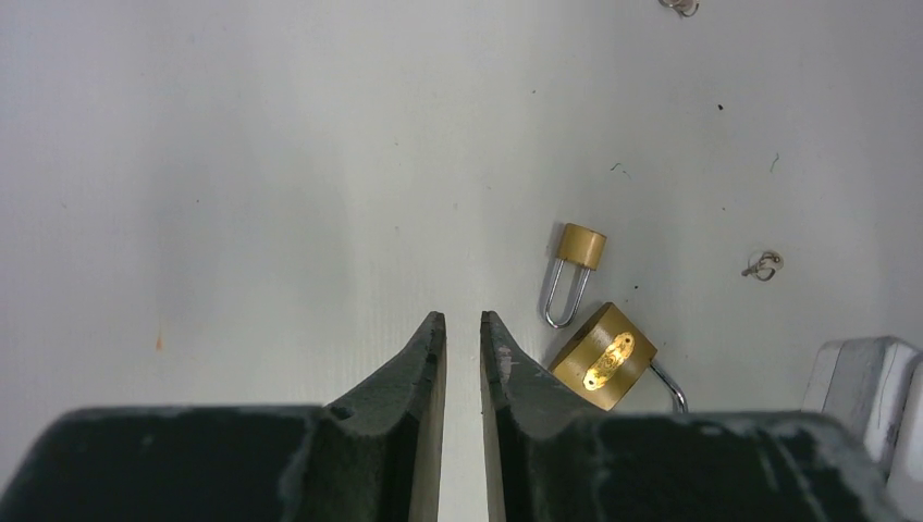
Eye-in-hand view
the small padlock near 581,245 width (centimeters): 2.7
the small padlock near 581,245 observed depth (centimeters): 32.8
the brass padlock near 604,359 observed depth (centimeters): 32.4
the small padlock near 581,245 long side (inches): 2.9
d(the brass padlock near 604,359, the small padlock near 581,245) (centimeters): 8.0
